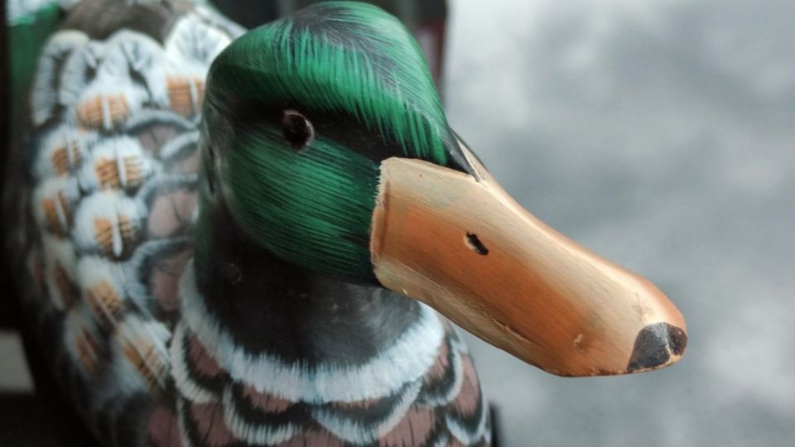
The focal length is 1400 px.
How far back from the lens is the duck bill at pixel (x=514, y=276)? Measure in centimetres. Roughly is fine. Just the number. 23
